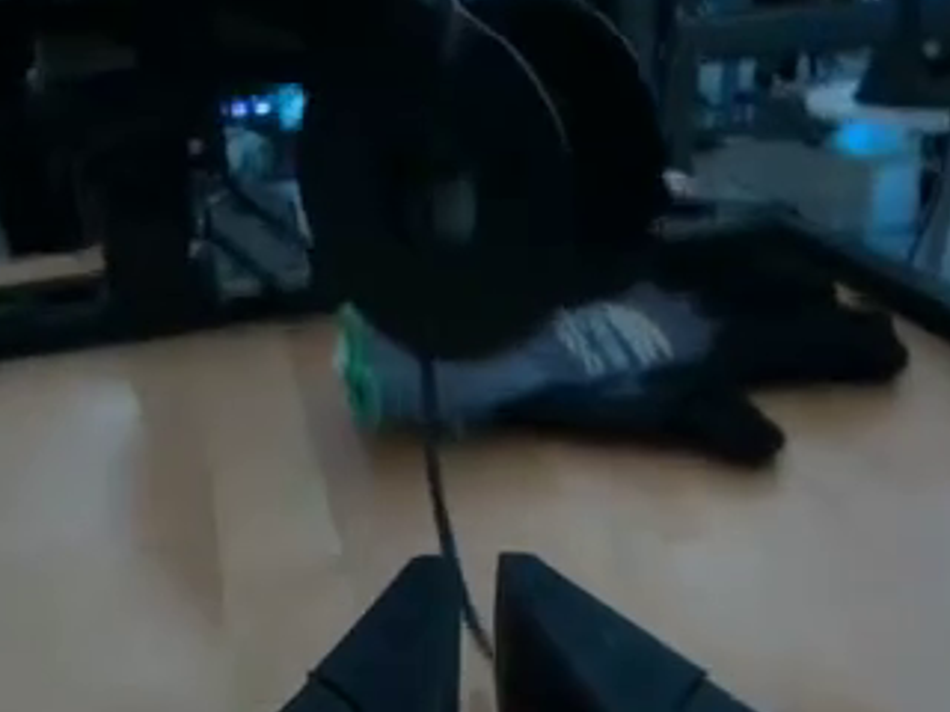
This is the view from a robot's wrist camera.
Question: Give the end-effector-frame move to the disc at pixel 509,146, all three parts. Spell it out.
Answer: one centimetre right, four centimetres up and ten centimetres forward

